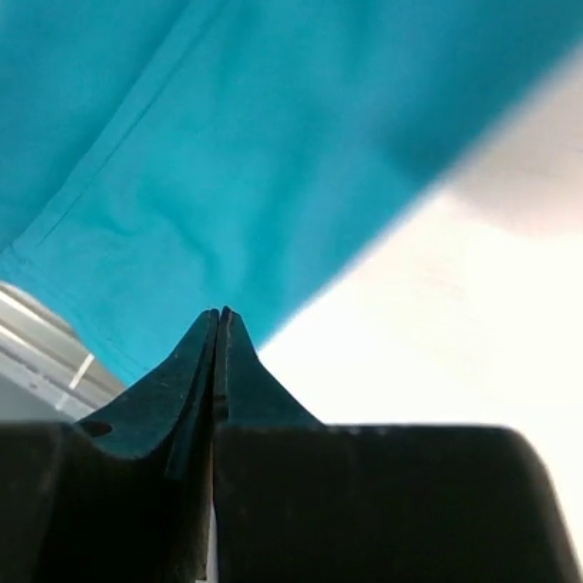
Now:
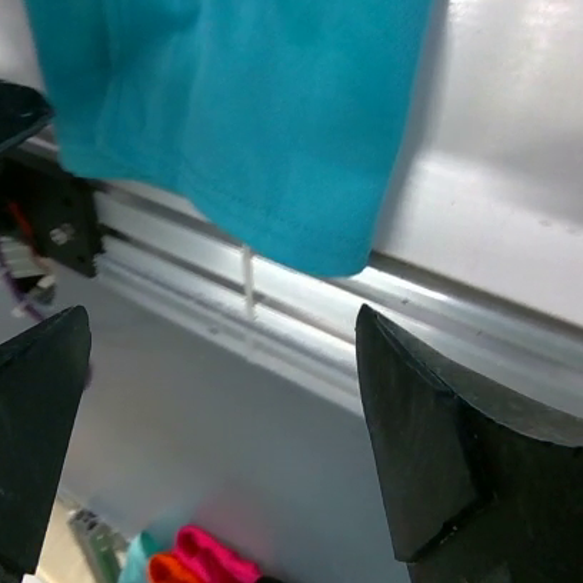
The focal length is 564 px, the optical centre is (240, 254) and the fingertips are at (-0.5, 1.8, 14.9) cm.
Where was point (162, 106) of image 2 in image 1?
[76, 267]
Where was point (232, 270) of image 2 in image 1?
[69, 355]
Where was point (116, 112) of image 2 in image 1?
[30, 252]
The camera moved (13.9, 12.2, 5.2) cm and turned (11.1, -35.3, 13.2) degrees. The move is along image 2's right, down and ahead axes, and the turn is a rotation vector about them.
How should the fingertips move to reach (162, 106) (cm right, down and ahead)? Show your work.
In image 1: (76, 267)
Lens distortion: small
With the camera's turn undone = (76, 267) rotated by (-11.1, 35.3, -13.2) degrees = (455, 379)
Parallax in x = 455 − 162 = 293 px
Pixels from centre = 455 − 240 = 215 px
Depth = (focal length × move right − pixels from centre × move ahead) ÷ parallax = (564 × 13.9 − 215 × 5.2) ÷ 293 = (7839.6 − 1118) ÷ 293 = 6721.6 ÷ 293 = 22.9 cm
Right of the camera = (x − centre x) × depth ÷ focal length = (162 − 240) × 22.9 ÷ 564 = -3.2 cm
Down from the camera = (y − centre y) × depth ÷ focal length = (106 − 254) × 22.9 ÷ 564 = -6.0 cm
Offset = (right, down, depth) − fingertips = (-3.2, -6.0, 22.9) − (-0.5, 1.8, 14.9) = (-2.7, -7.8, 8.0) cm
Would the fingertips close on that exact spot? no
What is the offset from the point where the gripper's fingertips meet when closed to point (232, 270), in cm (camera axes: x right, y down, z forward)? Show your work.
In image 1: (69, 355)
Lens distortion: small
With the camera's turn undone = (69, 355) rotated by (-11.1, 35.3, -13.2) degrees = (471, 477)
Parallax in x = 471 − 232 = 239 px
Pixels from centre = 471 − 240 = 231 px
Depth = (focal length × move right − pixels from centre × move ahead) ÷ parallax = (564 × 13.9 − 231 × 5.2) ÷ 239 = (7839.6 − 1201.2) ÷ 239 = 6638.4 ÷ 239 = 27.8 cm
Right of the camera = (x − centre x) × depth ÷ focal length = (232 − 240) × 27.8 ÷ 564 = -0.4 cm
Down from the camera = (y − centre y) × depth ÷ focal length = (270 − 254) × 27.8 ÷ 564 = 0.8 cm
Offset = (right, down, depth) − fingertips = (-0.4, 0.8, 27.8) − (-0.5, 1.8, 14.9) = (0.1, -1.0, 12.9) cm
Would the fingertips close on that exact spot? no
